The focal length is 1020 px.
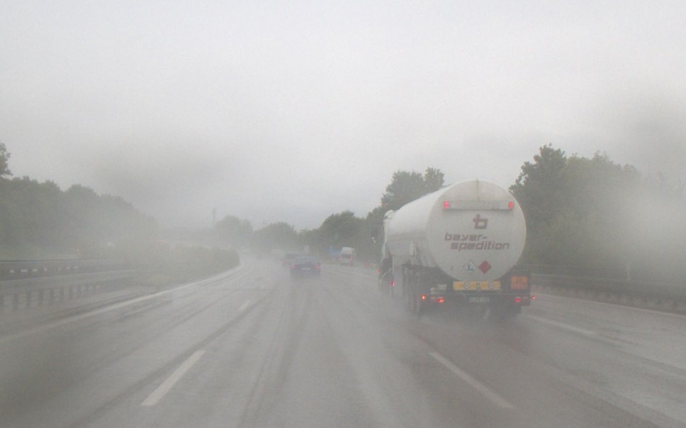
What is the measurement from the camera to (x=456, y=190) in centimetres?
2311

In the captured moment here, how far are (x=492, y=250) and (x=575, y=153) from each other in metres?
2.81

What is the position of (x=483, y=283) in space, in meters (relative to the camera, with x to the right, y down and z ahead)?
(3.23, 1.51, 23.30)

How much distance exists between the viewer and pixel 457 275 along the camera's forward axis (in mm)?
23327

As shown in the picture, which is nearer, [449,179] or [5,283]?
[449,179]

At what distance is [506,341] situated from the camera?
75.8ft

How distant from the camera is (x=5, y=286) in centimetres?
2527

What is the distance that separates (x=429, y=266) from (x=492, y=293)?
61.5 inches

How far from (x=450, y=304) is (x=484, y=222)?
1987 mm

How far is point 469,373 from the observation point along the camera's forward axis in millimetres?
23127

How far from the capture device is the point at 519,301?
23184mm

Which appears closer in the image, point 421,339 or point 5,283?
point 421,339

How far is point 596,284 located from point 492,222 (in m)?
2.69

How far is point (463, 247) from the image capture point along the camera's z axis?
23229mm

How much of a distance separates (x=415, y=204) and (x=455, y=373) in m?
3.78

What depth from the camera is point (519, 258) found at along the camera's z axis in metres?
23.3

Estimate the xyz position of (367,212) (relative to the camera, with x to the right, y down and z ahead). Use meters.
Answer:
(0.57, -0.04, 23.34)

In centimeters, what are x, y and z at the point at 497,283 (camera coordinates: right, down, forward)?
(354, 151, 2328)

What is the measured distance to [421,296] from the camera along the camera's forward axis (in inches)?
916

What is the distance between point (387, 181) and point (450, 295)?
285 cm
